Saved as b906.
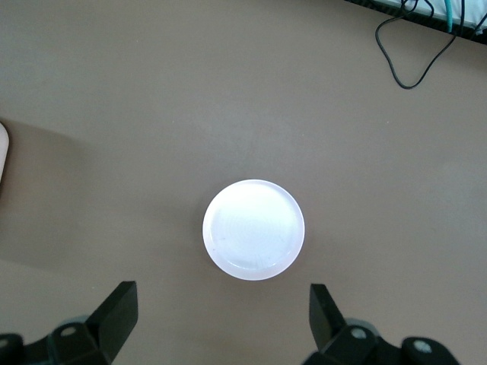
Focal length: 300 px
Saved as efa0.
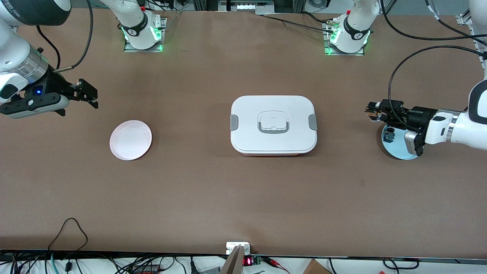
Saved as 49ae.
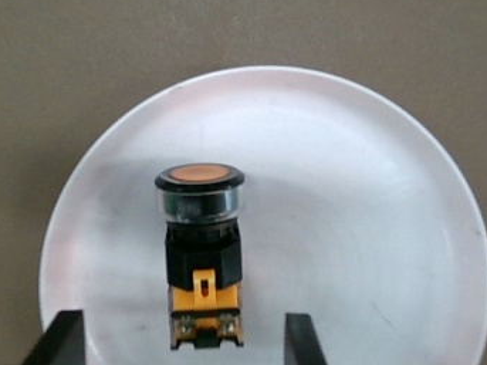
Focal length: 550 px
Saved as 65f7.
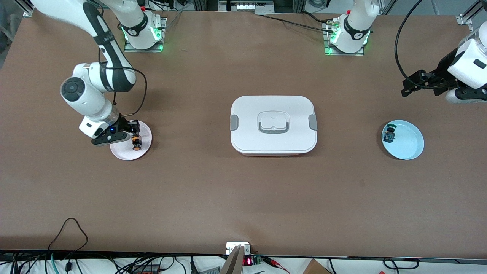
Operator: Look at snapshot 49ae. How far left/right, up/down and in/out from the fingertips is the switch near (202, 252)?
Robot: Right 0.3 centimeters, up 1.5 centimeters, forward 4.0 centimeters.
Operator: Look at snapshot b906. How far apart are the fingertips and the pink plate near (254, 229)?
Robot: 38.4 centimeters.
